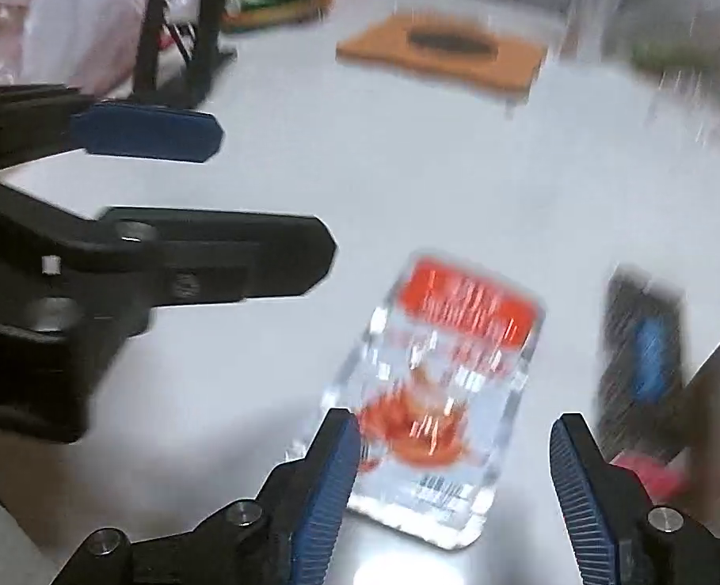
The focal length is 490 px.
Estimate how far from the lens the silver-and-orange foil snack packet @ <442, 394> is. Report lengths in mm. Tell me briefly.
Maybe 181 mm.

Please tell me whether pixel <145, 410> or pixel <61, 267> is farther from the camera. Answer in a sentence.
The more distant is pixel <145, 410>.

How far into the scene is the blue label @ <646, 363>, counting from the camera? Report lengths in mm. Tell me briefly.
About 182 mm from the camera.

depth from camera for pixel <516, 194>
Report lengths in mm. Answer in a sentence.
Pixel <516, 194> sits about 283 mm away.

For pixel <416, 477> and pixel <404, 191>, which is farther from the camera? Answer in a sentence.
Pixel <404, 191>, it's more distant.

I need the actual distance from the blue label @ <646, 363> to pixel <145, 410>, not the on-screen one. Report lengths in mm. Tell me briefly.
Approximately 212 mm.

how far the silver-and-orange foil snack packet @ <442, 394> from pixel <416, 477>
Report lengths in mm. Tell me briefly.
Around 35 mm, point to point.

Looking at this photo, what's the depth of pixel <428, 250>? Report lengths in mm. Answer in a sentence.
It's about 246 mm away.

